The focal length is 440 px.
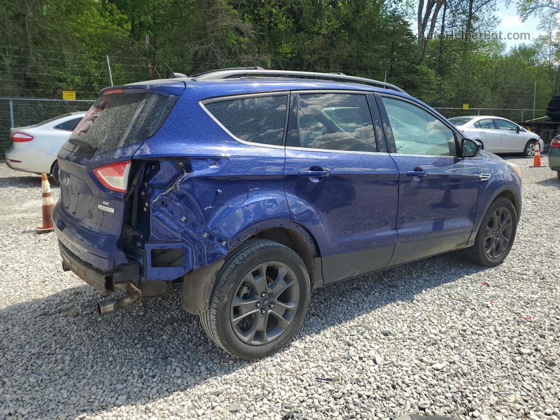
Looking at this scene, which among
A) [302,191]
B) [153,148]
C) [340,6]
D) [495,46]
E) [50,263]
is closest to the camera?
[153,148]

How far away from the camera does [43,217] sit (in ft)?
20.4

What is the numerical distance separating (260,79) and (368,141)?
3.40ft

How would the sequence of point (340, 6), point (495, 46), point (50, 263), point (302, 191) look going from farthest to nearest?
point (495, 46) → point (340, 6) → point (50, 263) → point (302, 191)

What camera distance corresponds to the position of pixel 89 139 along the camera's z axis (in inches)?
122

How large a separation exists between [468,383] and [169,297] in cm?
253

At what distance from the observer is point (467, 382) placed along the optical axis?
9.43 ft

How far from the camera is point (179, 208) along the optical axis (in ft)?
8.70

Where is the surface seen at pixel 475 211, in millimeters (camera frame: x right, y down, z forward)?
(2018, 16, 4570)

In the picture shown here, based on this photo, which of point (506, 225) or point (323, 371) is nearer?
point (323, 371)

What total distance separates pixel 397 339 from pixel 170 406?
68.6 inches

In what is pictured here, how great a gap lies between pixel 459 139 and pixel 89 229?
139 inches

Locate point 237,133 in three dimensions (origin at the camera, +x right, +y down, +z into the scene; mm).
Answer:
(-285, -510, 2955)

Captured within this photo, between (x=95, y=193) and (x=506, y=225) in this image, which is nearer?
(x=95, y=193)

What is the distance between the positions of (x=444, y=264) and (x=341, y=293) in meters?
1.57

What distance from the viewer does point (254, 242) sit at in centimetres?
300

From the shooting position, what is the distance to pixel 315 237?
3260 mm

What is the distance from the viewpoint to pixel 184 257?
2695 mm

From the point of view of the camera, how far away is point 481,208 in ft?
15.2

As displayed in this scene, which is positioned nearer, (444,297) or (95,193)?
(95,193)

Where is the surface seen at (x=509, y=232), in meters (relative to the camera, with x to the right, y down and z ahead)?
(2.66, 0.26, 5.11)

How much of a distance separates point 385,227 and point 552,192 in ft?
26.1

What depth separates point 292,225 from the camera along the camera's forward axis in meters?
3.11
